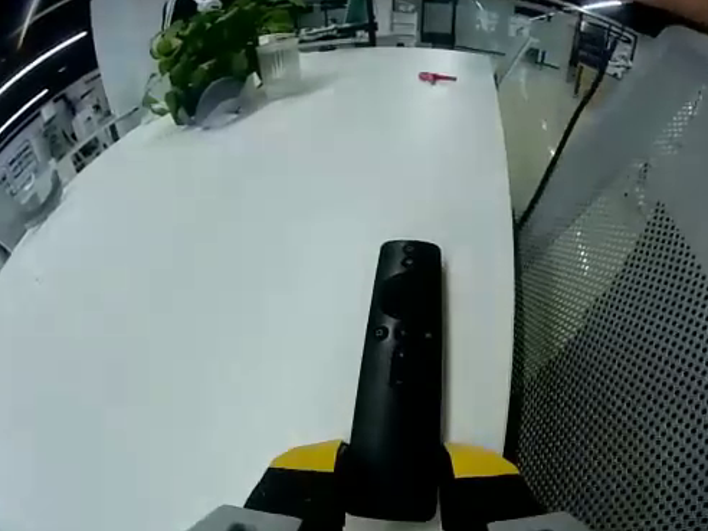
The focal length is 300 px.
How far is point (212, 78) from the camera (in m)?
0.386
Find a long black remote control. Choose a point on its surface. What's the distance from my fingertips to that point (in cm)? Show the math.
Where the fingertips would meet: pixel (389, 409), depth ≈ 12.4 cm
Long black remote control: pixel (390, 458), depth ≈ 10.2 cm
Forward = object depth - fingertip depth = 10.2 - 12.4 = -2.2 cm
Right of the fingertips ≈ 0.1 cm
Down from the fingertips ≈ 1.2 cm
Total distance = √(forward² + right² + down²) = √((-2.2)² + 0.1² + 1.2²) = 2.5 cm
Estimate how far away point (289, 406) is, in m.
0.135
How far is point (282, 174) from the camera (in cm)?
27.0
